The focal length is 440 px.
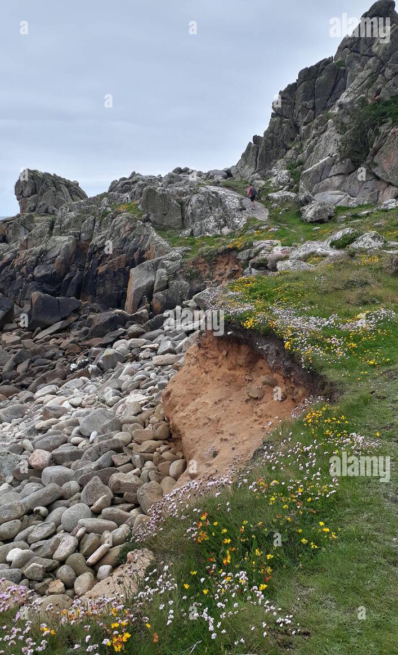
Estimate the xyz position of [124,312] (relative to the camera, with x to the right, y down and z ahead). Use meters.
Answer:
(-5.76, -1.12, 33.70)

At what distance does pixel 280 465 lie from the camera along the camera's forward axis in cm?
791

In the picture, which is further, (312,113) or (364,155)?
(312,113)

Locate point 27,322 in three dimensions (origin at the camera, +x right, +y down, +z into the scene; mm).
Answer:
(-15246, -403, 38779)

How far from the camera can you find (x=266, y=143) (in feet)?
258

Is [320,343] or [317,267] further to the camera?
[317,267]

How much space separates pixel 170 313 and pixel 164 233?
15.4 metres

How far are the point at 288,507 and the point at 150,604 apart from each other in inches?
93.8

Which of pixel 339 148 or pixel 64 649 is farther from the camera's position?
pixel 339 148

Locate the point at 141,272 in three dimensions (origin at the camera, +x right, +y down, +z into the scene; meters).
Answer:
(-4.83, -4.58, 36.97)

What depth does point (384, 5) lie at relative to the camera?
71.7 m

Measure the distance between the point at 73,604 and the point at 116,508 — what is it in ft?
14.7

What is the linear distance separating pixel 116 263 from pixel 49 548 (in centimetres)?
3320

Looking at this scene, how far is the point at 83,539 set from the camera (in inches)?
401

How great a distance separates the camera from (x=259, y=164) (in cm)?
7852

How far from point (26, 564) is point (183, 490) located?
4.36 m

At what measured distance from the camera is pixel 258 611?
4.87m

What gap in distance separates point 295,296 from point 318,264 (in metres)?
6.06

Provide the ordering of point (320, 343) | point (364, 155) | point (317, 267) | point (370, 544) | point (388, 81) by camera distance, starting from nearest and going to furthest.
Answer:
point (370, 544) → point (320, 343) → point (317, 267) → point (364, 155) → point (388, 81)

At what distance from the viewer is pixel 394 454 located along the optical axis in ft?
24.4

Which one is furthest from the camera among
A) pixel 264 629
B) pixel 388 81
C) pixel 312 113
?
pixel 312 113

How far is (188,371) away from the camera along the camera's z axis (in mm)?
16812

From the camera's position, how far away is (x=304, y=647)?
4.37m
